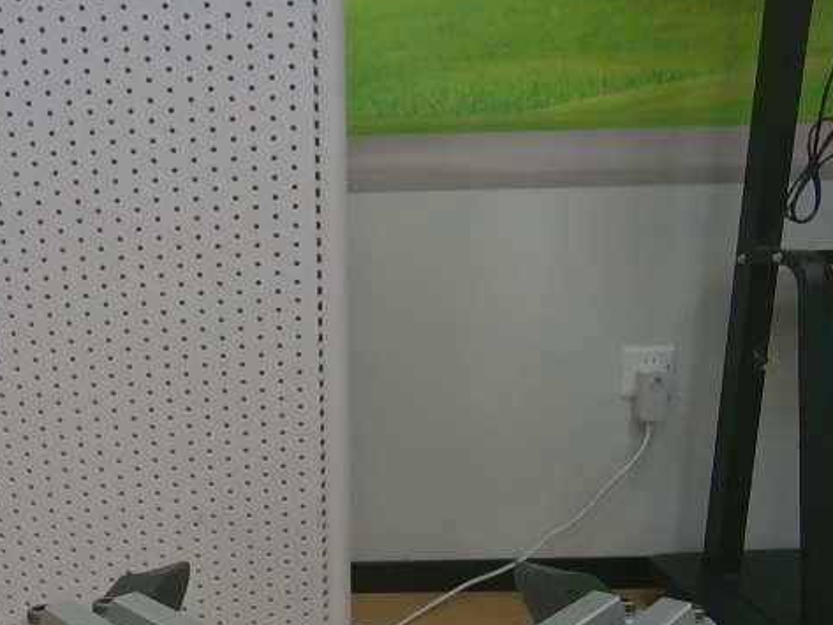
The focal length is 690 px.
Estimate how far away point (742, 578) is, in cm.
107.7
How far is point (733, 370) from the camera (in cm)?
101.6
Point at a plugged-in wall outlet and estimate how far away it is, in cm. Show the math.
Position in the image: (641, 358)
Edges: (622, 372), (673, 372)
Size in the image = 673 - 622 = 51 px
True size ≈ 8.2 cm
Depth = focal length * true size / size in the image = 690 * 8.2 / 51 = 110.9 cm
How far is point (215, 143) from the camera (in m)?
0.585
